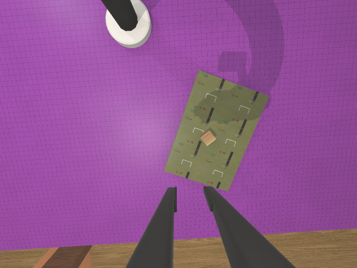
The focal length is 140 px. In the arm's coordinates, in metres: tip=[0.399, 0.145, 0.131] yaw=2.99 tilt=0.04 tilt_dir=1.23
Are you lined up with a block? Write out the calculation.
Block: pixel (207, 137)
Going straight down, the gripper lands at: (182, 140)
Error right in the image ≈ 0.050 m
Error up in the image ≈ 0.010 m
Image right, in the arm's axes = (cos(yaw), sin(yaw)) = (cos(2.99), sin(2.99)) = (-0.989, 0.151)
Image up, in the arm's axes = (-sin(yaw), cos(yaw)) = (-0.151, -0.989)
Move = error right · image right + error up · image up = 0.050 · (-0.989, 0.151) + 0.010 · (-0.151, -0.989) = (-0.051, -0.002) m
New position = tip + move = (0.399, 0.145) + (-0.051, -0.002) = (0.348, 0.143) m
Length of the move = √((-0.051)² + (-0.002)²) = 0.051 m
Lined up (within 0.02 m)? 0.051 ≥ 0.02, so no
